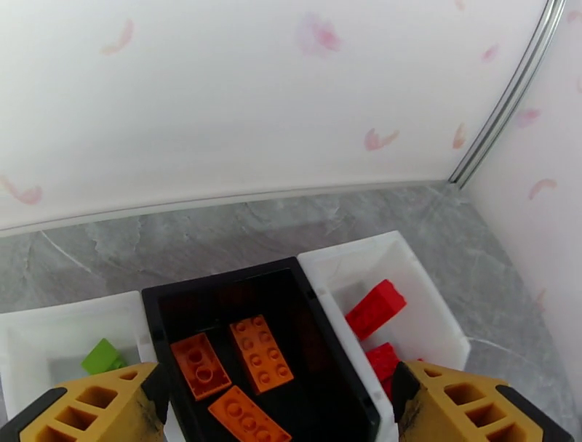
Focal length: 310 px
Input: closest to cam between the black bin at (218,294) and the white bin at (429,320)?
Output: The black bin
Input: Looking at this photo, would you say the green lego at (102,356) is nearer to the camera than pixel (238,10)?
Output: Yes
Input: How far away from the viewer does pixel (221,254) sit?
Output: 31.4 cm
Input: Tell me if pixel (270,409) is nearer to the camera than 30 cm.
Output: Yes
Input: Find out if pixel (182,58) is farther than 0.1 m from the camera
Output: Yes
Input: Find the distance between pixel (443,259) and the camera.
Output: 40.7 cm
